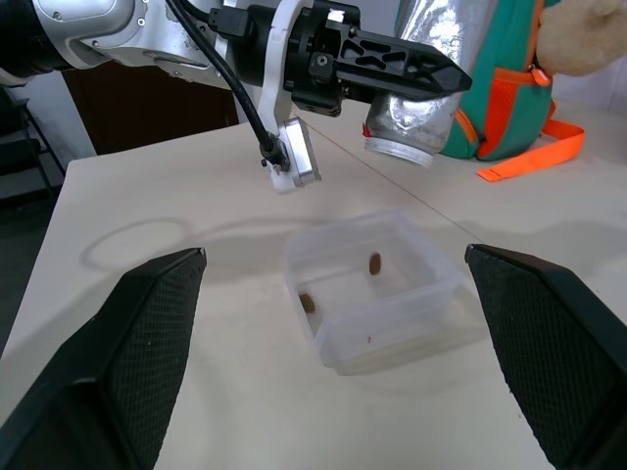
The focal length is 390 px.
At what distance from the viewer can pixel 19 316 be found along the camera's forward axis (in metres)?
0.334

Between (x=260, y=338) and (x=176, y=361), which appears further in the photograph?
(x=260, y=338)

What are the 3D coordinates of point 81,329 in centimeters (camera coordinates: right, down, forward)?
(-3.7, 1.7, 6.4)

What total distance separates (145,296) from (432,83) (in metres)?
0.189

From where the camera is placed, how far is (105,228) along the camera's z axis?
0.448m

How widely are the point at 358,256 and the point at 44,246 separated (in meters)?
0.343

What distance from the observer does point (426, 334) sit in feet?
0.903

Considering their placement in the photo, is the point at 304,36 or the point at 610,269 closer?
the point at 304,36

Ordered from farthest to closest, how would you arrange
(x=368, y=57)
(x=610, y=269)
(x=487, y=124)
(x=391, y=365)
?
1. (x=487, y=124)
2. (x=610, y=269)
3. (x=391, y=365)
4. (x=368, y=57)

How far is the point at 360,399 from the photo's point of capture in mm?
239

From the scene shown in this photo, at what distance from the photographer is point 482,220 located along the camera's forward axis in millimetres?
396

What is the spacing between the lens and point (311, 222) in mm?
419

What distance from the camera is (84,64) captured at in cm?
25.3

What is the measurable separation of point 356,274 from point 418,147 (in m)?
0.143

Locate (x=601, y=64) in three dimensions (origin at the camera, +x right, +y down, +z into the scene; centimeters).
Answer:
(30.2, -17.0, 39.9)

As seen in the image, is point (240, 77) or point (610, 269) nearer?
point (240, 77)

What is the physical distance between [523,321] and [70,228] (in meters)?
0.498

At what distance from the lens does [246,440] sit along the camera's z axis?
0.735ft

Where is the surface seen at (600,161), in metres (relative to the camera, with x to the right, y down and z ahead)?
(0.366, -0.086, 0.484)

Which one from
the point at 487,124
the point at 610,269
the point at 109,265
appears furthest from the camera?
the point at 487,124

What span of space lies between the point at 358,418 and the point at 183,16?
24.0 centimetres

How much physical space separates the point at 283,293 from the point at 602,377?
10.98 inches

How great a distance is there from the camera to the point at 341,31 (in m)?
0.208
